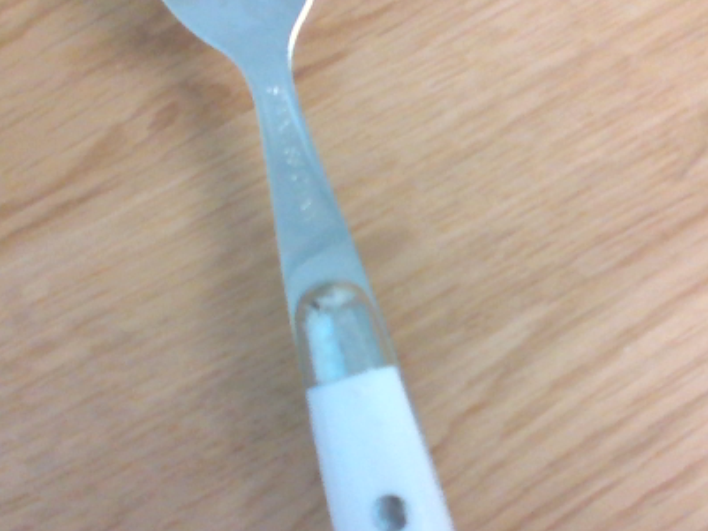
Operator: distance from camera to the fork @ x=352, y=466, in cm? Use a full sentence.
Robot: The distance from the camera to the fork @ x=352, y=466 is 14.0 centimetres.
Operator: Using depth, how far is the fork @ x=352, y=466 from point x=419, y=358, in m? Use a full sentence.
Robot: Taking depth into account, the fork @ x=352, y=466 and point x=419, y=358 are 0.024 metres apart.
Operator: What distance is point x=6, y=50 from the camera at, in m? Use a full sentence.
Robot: Point x=6, y=50 lies at roughly 0.174 metres from the camera.
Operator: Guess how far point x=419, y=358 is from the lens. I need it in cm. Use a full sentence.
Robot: The camera is separated from point x=419, y=358 by 15.8 centimetres.
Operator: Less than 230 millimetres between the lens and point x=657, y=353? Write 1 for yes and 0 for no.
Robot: 1
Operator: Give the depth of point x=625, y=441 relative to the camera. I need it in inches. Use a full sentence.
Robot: Point x=625, y=441 has a depth from the camera of 6.1 inches.
